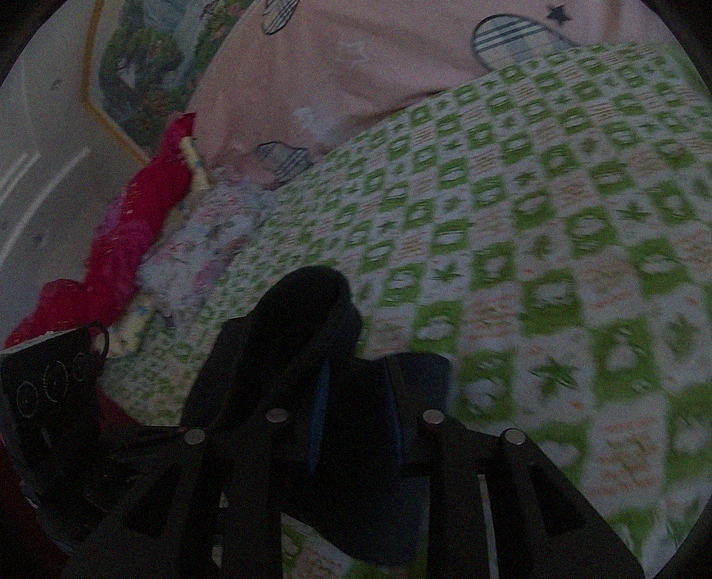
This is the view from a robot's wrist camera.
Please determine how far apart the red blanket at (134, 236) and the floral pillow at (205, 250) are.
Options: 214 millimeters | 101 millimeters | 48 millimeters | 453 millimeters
214 millimeters

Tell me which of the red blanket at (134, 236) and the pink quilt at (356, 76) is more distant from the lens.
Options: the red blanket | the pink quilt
the red blanket

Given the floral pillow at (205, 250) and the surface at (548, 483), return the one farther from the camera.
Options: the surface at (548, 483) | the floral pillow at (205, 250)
the floral pillow at (205, 250)

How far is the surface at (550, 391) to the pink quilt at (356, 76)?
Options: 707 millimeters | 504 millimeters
504 millimeters

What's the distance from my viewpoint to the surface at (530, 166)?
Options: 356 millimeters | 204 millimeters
204 millimeters

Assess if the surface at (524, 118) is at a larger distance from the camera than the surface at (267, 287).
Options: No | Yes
No

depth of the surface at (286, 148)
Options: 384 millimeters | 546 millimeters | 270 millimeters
546 millimeters

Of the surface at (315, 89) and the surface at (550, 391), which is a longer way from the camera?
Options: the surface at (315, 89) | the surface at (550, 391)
the surface at (315, 89)

